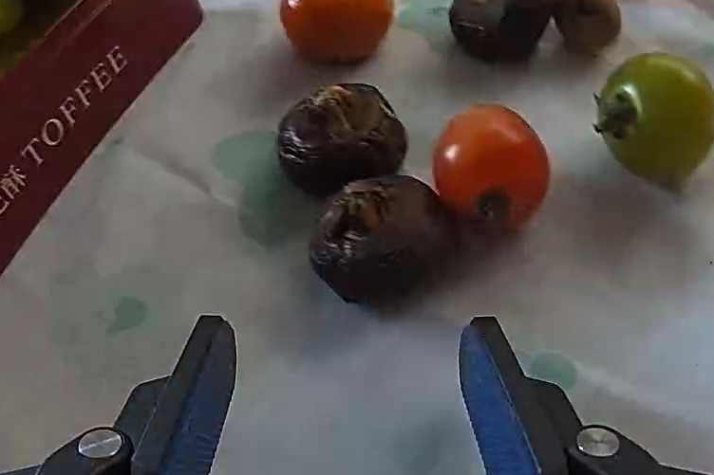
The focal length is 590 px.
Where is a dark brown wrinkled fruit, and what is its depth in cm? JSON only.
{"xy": [340, 134], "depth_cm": 16.2}
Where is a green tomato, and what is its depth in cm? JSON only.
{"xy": [657, 108], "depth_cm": 13.7}
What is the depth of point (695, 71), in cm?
13.8
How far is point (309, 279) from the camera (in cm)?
15.8
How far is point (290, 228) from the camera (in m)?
0.171
